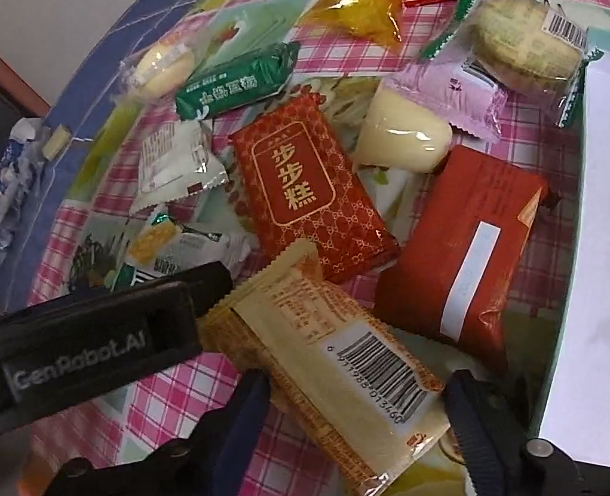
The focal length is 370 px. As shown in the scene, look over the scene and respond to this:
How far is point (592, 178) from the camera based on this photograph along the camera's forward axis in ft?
0.422

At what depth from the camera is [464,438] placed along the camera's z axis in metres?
0.083

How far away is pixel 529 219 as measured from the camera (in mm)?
116

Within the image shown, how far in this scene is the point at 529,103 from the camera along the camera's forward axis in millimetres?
158

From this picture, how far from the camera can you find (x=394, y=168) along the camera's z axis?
0.160 metres

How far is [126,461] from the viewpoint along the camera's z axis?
17.1 cm

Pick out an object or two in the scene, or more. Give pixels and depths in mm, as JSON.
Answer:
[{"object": "barcode", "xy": [383, 373], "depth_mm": 112}, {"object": "patterned red cake packet", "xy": [307, 190], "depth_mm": 174}, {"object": "plain red packet", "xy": [460, 253], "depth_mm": 122}]

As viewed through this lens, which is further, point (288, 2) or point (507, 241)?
point (288, 2)

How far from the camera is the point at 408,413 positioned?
101 millimetres

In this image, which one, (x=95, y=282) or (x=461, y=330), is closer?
(x=461, y=330)

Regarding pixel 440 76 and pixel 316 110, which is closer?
pixel 440 76

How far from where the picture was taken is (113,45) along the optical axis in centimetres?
44.0

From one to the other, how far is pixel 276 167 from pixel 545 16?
0.155 meters

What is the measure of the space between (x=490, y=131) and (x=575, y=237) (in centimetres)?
6.8

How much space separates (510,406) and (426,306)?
0.176 feet

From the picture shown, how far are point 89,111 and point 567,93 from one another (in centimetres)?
45.0

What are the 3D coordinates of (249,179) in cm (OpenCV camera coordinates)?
(-3.0, -3.6, 19.0)

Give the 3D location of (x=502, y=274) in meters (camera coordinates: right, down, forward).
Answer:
(0.067, 0.008, 0.113)
